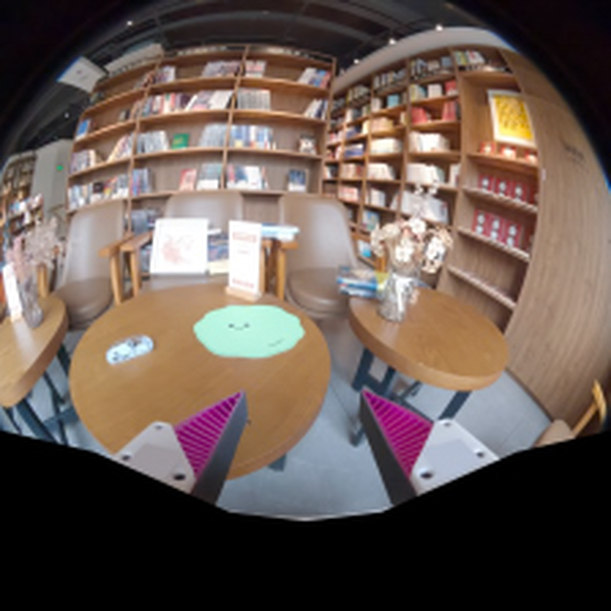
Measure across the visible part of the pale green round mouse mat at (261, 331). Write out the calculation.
Actual size ≈ 25.3 cm
Edge pixels: (195, 331), (304, 331)
Size in the image = 304 - 195 = 109 px
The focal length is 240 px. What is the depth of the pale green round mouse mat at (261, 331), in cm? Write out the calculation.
Depth = focal length × actual size / size in the image = 240 × 25.3 / 109 = 55.7 cm
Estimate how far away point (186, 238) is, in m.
1.060
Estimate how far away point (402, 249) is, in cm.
51.1
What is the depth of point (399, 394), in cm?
106.7
